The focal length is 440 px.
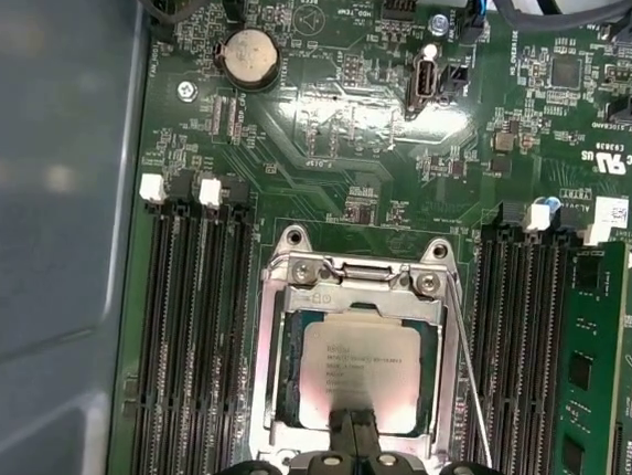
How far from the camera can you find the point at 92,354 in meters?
0.151

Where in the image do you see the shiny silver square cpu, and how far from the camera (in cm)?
[361, 359], 15.8 cm

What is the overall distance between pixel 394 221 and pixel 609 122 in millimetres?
94

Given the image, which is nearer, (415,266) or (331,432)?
(331,432)

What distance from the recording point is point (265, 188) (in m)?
0.169

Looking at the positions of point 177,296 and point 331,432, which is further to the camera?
point 177,296

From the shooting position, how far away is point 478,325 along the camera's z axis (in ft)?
0.537

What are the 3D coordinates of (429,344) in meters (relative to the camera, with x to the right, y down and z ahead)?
(0.042, 0.040, 0.161)

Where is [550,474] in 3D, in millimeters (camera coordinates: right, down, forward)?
(88, 88, 158)

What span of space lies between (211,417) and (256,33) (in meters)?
0.145

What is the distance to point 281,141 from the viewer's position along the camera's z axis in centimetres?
17.0

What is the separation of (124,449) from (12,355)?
72 mm

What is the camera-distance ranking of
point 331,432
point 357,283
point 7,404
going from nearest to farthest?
point 7,404, point 331,432, point 357,283

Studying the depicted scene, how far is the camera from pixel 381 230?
0.168m

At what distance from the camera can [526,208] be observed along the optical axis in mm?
168

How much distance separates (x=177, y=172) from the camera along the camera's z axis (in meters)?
0.169

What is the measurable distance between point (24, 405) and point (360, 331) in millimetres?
104

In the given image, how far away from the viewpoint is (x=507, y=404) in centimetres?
16.2
